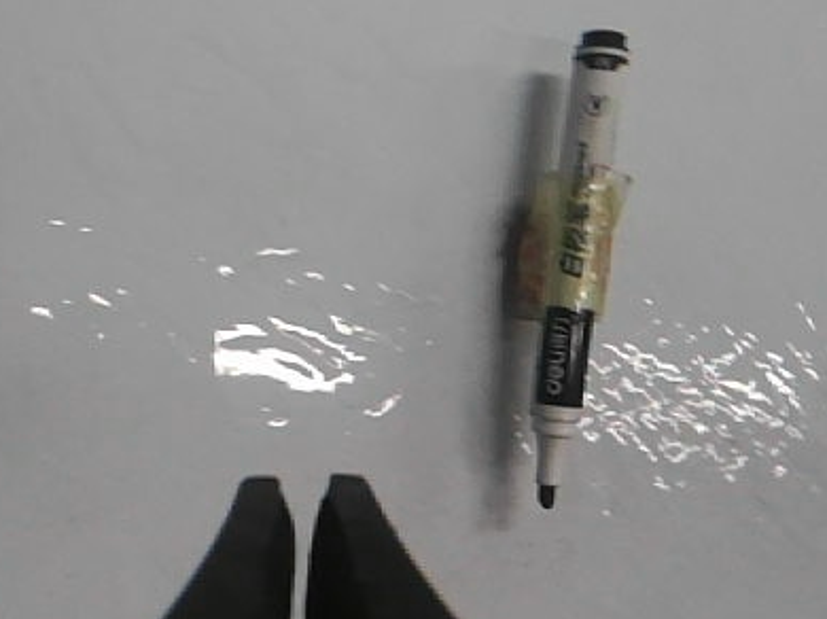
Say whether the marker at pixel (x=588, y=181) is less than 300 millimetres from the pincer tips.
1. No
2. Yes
2
